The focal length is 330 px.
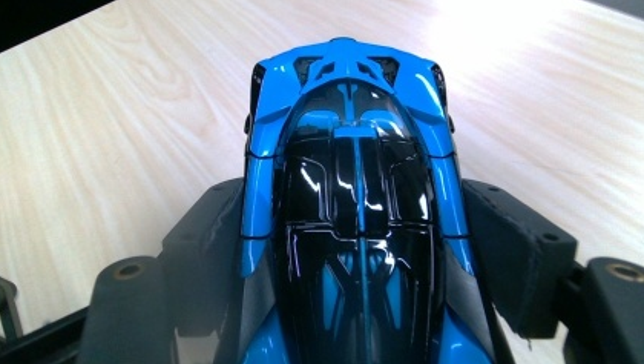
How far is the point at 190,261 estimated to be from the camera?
0.205 feet

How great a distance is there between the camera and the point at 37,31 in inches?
17.70

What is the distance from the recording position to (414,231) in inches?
2.88

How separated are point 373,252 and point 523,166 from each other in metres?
0.204

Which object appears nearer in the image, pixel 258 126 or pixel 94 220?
pixel 258 126

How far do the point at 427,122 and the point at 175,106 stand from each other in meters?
0.269

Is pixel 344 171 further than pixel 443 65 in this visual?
No

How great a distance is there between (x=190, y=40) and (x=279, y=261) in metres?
0.352

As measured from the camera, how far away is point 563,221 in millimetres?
204

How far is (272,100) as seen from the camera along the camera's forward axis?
0.092m

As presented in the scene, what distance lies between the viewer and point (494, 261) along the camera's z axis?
75mm

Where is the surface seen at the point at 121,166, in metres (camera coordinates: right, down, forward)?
(-0.163, -0.012, 0.269)

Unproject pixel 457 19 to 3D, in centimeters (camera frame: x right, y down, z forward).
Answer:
(13.0, -15.6, 31.8)

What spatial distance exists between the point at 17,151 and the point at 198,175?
0.182 m

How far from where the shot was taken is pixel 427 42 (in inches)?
12.05

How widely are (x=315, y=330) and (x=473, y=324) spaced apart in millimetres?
32

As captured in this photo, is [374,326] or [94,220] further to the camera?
[94,220]

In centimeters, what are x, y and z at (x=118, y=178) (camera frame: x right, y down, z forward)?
(-16.1, -0.2, 26.2)

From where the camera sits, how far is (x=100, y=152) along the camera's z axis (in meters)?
0.280

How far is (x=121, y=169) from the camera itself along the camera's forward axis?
267 millimetres

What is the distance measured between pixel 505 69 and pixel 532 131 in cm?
6.7

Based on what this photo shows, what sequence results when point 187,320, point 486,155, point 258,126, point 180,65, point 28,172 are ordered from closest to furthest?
1. point 187,320
2. point 258,126
3. point 486,155
4. point 28,172
5. point 180,65

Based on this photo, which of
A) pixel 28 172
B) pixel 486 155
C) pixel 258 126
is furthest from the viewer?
pixel 28 172
